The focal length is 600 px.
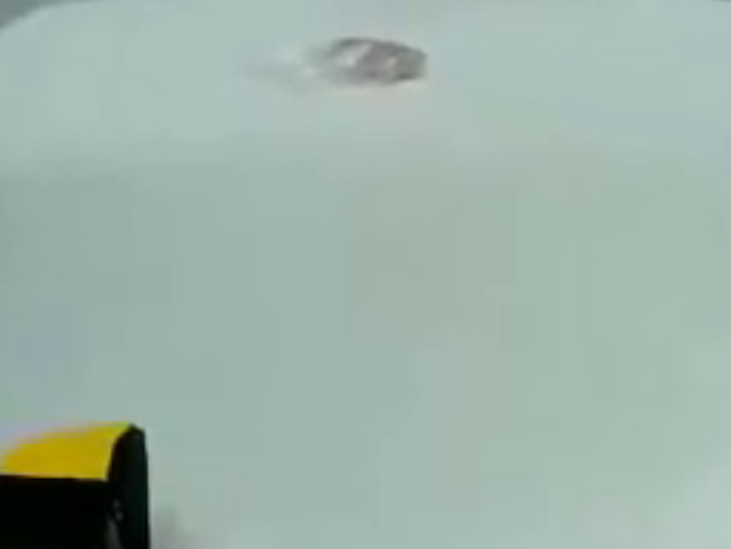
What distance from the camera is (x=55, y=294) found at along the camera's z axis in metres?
0.21

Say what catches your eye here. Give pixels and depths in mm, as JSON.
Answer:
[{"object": "white table", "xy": [482, 342], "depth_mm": 192}, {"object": "resealable bag", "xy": [371, 64], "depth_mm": 450}]

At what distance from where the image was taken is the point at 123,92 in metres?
0.44

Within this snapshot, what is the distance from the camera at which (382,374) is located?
182 mm

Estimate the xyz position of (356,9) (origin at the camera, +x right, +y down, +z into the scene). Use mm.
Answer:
(-19, -356, 766)

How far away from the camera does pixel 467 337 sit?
0.643 ft

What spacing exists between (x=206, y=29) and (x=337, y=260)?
0.54m

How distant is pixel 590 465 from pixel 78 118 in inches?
15.42

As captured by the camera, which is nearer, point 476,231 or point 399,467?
point 399,467

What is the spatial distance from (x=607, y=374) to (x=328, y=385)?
8.5 cm

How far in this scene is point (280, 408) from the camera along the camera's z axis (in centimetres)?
17.1

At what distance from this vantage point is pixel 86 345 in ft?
0.63

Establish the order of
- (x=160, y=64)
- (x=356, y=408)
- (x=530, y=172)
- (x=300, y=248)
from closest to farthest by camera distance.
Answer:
(x=356, y=408) < (x=300, y=248) < (x=530, y=172) < (x=160, y=64)

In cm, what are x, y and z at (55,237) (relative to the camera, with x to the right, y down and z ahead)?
(-14.3, -1.1, 25.1)

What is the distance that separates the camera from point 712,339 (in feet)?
0.60

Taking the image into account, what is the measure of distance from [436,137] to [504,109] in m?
0.08

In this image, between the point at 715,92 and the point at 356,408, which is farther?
the point at 715,92

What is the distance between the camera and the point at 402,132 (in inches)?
13.98
